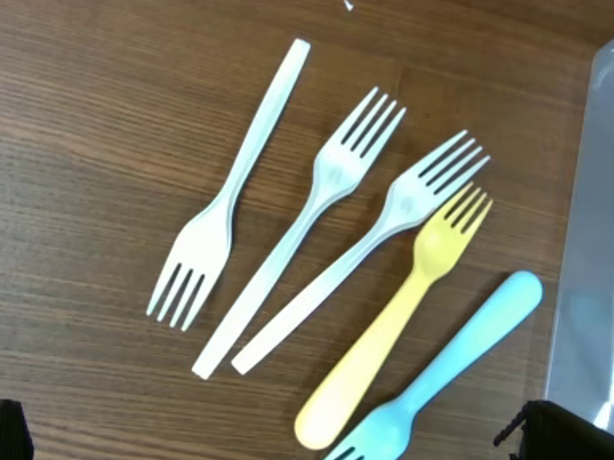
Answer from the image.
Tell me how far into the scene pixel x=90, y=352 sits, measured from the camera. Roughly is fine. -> 236 mm.
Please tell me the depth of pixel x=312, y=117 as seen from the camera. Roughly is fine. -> 280 mm.
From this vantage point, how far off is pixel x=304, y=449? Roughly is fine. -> 251 mm.
